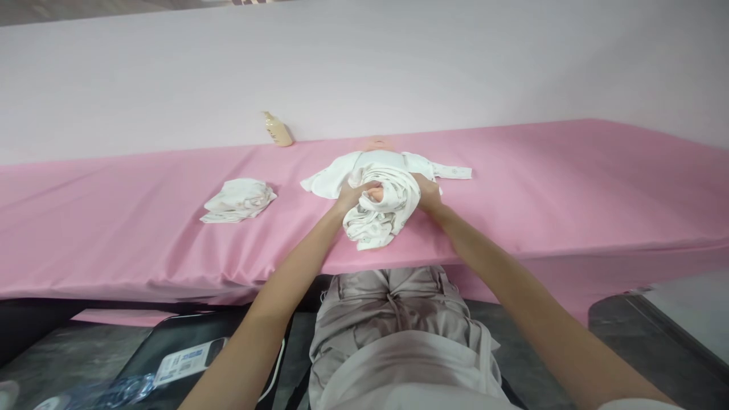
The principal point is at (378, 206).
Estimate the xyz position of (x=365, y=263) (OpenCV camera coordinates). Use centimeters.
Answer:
(-2.3, 13.8, 32.2)

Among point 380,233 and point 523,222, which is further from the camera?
point 523,222

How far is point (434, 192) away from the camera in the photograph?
0.334 meters

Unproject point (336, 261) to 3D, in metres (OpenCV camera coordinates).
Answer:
(-0.077, 0.135, 0.326)

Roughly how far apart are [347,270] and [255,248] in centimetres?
20.3

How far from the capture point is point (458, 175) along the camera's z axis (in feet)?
1.684

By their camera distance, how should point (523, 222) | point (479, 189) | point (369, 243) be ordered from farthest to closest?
point (479, 189) → point (523, 222) → point (369, 243)

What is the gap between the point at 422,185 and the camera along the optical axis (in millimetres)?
328

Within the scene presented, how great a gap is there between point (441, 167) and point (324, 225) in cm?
39.5

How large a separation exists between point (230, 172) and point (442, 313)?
2.777 ft

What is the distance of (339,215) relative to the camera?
0.320m

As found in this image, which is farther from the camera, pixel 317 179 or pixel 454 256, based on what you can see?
pixel 317 179

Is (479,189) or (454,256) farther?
(479,189)

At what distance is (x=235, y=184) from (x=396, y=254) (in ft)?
1.606

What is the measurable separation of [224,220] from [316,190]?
235 mm

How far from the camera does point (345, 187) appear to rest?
34.2 cm

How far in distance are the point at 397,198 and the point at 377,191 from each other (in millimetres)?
38

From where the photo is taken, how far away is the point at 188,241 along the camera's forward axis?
15.45 inches

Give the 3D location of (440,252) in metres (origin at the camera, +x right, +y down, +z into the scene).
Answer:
(0.116, 0.114, 0.327)

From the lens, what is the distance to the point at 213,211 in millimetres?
430

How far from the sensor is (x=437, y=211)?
1.123ft

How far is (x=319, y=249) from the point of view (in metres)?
0.305

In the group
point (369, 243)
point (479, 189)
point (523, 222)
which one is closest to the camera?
point (369, 243)
